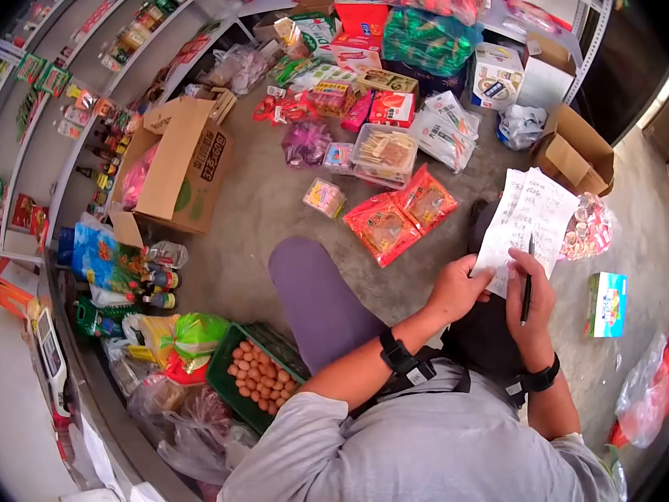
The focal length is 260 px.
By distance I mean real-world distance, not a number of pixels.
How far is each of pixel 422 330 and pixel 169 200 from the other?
3.192ft

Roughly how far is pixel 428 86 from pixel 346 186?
1.964ft

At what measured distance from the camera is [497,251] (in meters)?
0.352

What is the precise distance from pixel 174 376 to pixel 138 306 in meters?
0.561

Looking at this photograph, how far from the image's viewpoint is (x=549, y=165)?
0.678m

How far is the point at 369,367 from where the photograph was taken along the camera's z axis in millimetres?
348

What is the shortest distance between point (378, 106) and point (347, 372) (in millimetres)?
966

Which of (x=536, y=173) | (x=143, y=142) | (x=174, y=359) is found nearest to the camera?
(x=536, y=173)

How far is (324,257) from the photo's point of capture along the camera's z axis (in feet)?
1.615

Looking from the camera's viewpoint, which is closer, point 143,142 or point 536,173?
point 536,173

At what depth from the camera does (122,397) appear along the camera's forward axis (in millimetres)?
1029

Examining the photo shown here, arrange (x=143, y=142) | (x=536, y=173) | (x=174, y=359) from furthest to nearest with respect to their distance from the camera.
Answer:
(x=143, y=142)
(x=174, y=359)
(x=536, y=173)

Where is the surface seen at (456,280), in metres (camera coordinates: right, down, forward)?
(0.177, 0.042, 0.345)

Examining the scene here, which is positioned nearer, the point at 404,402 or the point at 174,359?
the point at 404,402

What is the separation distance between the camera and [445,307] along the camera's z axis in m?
0.339

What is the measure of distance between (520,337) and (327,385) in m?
0.290

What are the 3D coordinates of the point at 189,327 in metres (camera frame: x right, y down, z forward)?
(-0.567, 0.296, 0.867)

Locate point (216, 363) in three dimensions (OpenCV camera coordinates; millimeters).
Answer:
(-486, 462, 912)

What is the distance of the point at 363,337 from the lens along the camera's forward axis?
1.498 feet

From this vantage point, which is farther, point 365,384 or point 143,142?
point 143,142

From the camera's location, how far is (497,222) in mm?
340

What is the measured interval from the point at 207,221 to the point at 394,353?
3.908ft

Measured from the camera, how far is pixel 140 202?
0.807 metres
